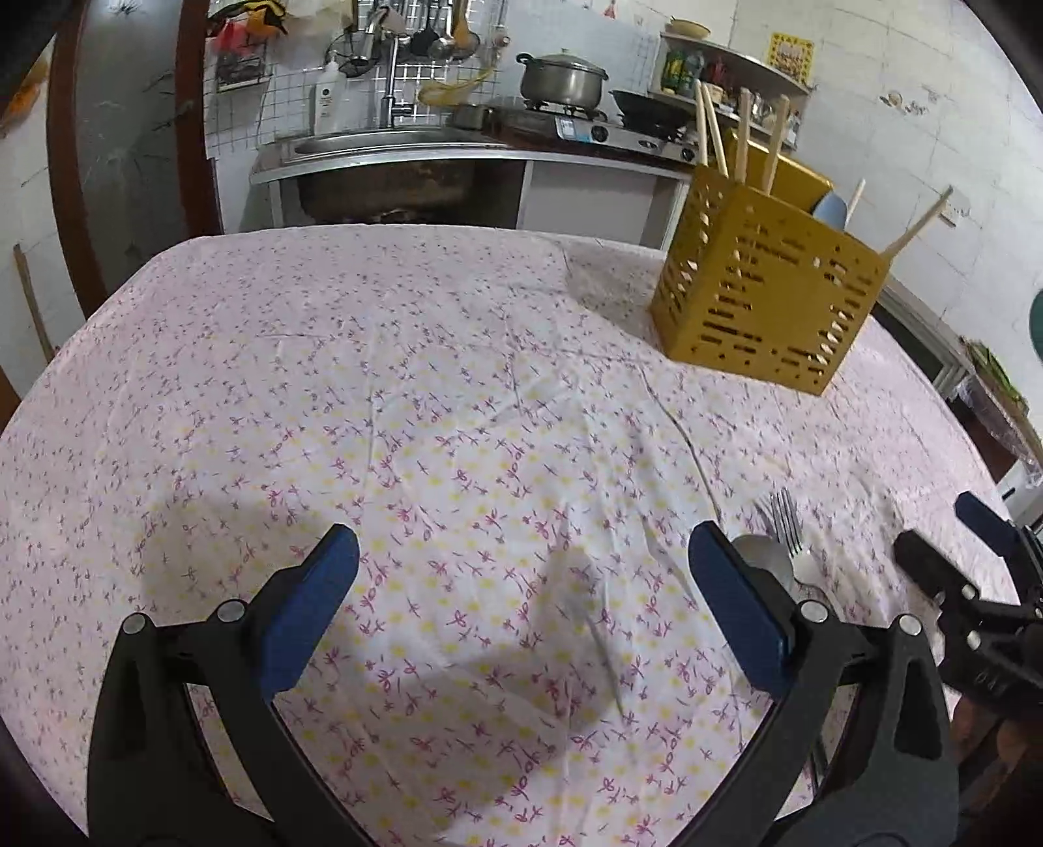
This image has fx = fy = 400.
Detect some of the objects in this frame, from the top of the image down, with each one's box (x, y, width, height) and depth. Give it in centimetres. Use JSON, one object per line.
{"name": "metal faucet", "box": [379, 0, 36, 128], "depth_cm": 88.5}
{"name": "stainless steel pot", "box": [516, 53, 93, 56], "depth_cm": 84.2}
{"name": "black wok", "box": [611, 90, 79, 47], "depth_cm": 107.5}
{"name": "stainless steel pot", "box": [448, 104, 44, 27], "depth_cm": 104.4}
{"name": "gas stove", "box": [497, 107, 200, 57], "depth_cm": 88.2}
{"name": "metal sink", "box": [293, 127, 211, 31], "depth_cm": 90.7}
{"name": "yellow plastic basket", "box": [650, 165, 240, 230], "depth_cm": 21.6}
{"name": "metal fork", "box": [769, 487, 35, 73], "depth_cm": 17.5}
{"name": "metal spoon", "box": [731, 534, 65, 62], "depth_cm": 16.0}

